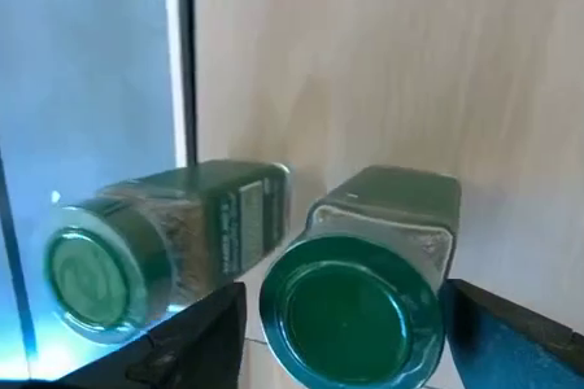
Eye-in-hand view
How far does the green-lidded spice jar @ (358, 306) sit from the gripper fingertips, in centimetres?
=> Approx. 1.7cm
